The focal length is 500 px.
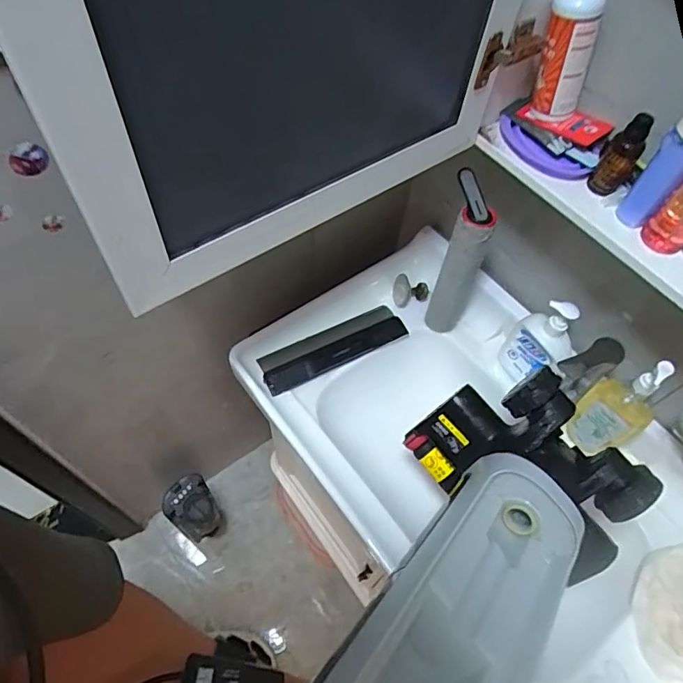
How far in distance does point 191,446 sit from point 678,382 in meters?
1.181

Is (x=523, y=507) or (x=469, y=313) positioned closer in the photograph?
(x=523, y=507)

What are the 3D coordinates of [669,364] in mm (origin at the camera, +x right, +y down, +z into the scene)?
(426, 30, 647)

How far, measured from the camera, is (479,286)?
905 mm

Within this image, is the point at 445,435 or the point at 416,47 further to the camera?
the point at 445,435

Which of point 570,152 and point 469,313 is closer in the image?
point 570,152

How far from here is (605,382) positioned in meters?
0.753

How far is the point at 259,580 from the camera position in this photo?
4.601 ft

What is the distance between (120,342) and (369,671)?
2.207 ft

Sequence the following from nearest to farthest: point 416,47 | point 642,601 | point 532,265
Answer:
point 416,47
point 642,601
point 532,265

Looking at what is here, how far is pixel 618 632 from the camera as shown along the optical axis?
678 millimetres

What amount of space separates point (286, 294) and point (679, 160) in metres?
0.649

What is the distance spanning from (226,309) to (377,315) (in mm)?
275

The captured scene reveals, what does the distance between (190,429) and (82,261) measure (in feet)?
1.704

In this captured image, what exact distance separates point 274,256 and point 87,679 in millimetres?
668

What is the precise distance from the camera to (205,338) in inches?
36.16

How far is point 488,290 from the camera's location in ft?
2.969

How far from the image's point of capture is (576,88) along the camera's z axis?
60.9 cm

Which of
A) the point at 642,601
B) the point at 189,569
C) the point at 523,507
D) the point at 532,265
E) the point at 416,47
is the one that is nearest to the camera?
the point at 416,47

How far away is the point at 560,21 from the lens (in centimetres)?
54.8

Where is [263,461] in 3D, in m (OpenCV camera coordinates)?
(-0.240, 0.371, 1.538)

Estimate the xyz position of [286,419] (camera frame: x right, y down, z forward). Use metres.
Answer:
(-0.091, 0.129, 0.823)

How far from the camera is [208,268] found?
0.514m
